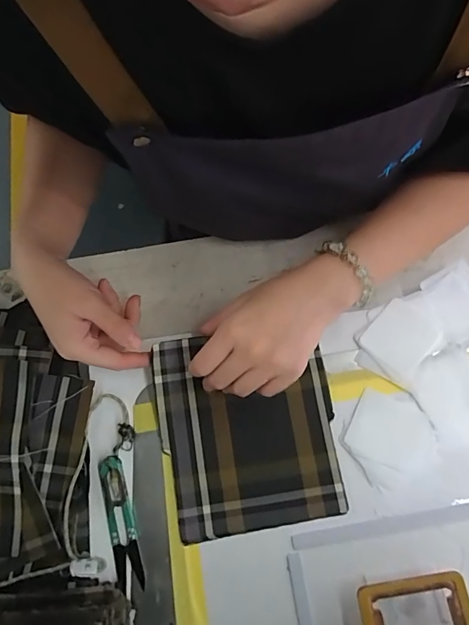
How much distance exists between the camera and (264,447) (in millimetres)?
351

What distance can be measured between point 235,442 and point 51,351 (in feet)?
0.62

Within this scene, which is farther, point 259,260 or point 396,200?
point 259,260

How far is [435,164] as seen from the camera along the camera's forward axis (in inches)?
12.71

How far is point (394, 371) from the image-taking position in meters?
0.36

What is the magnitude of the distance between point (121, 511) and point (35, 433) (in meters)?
0.10

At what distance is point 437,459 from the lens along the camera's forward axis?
0.34m

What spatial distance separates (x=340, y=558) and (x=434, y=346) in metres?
0.20

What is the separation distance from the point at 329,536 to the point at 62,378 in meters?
0.27

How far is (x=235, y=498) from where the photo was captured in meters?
0.34

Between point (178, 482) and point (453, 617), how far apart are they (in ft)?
0.76

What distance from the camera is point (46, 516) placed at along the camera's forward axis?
0.34m

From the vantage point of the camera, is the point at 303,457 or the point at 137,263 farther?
the point at 137,263

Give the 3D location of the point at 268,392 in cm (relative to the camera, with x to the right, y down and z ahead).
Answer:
(2.7, 6.3, 31.8)

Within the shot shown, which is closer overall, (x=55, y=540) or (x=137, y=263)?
(x=55, y=540)

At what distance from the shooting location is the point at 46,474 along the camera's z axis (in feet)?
1.14

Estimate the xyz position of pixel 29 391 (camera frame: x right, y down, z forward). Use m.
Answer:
(-0.177, 0.068, 0.350)

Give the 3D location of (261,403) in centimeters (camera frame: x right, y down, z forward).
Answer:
(2.4, 8.1, 36.0)

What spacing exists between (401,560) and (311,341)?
0.20 m

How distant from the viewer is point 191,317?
407mm

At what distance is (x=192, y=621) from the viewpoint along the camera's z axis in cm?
32.2
